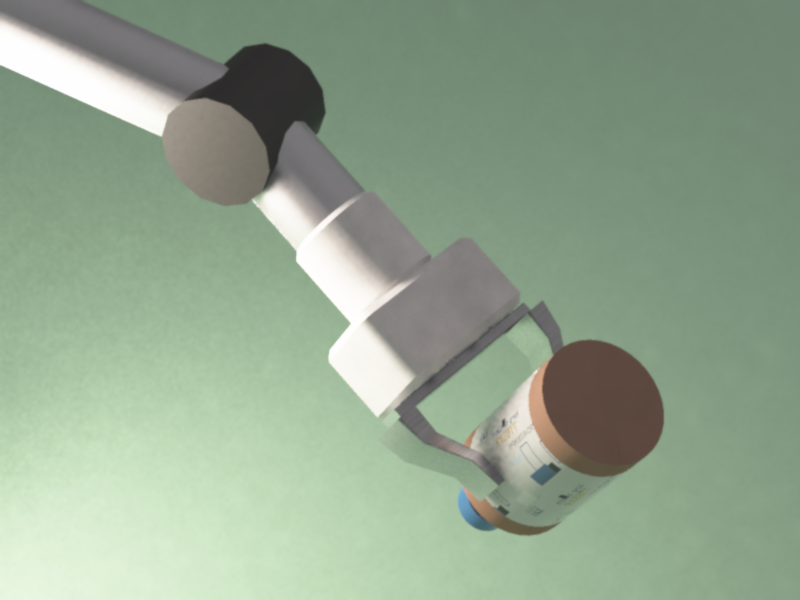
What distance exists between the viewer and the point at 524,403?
35.57 inches

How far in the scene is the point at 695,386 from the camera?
4.739ft

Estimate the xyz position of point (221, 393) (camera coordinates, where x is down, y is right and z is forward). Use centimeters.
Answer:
(6.9, -13.2, 137.5)

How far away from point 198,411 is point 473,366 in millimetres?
219

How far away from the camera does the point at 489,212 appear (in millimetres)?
1604

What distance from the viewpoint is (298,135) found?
0.960m

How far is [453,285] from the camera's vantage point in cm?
94.9

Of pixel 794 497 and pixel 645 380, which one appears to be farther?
pixel 794 497

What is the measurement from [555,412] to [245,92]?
8.99 inches

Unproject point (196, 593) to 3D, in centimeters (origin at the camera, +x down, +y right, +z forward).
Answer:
(19.1, -13.2, 121.3)

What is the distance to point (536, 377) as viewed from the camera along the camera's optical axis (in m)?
0.901

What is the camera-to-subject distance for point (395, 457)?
1340 mm

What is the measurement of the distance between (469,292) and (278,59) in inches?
6.27

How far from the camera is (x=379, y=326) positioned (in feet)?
3.023

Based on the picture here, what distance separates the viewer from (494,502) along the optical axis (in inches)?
37.19

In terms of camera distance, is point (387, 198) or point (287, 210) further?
point (387, 198)

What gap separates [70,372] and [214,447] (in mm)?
131

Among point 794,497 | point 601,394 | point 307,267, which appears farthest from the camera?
point 794,497

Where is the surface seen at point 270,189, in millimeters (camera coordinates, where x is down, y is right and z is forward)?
(-57, -66, 956)

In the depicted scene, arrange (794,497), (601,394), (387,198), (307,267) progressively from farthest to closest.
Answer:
(387,198) → (794,497) → (307,267) → (601,394)

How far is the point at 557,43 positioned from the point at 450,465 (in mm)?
993

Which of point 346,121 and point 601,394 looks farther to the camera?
point 346,121

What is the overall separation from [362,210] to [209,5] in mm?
939
